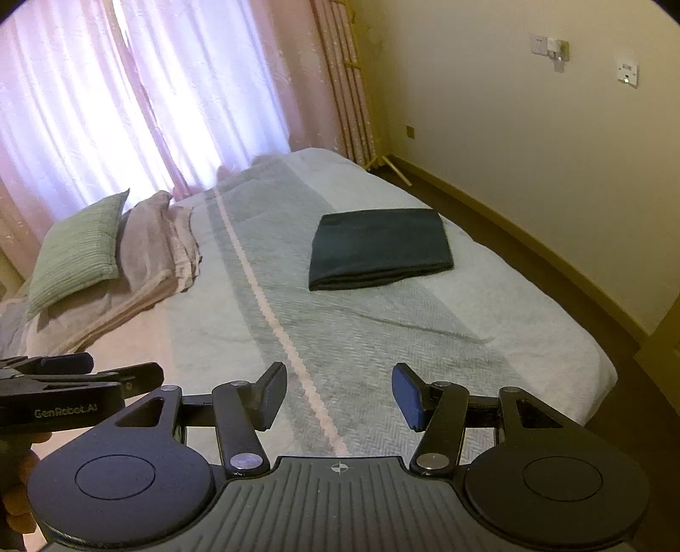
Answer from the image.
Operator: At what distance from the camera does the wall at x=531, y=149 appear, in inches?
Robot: 45.8 in
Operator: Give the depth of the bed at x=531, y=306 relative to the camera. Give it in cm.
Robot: 56.8 cm
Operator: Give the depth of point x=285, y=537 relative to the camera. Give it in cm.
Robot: 3.7 cm
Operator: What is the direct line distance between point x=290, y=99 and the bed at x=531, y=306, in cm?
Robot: 178.5 cm
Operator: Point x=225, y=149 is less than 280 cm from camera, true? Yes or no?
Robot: yes
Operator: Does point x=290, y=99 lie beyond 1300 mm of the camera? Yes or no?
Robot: yes
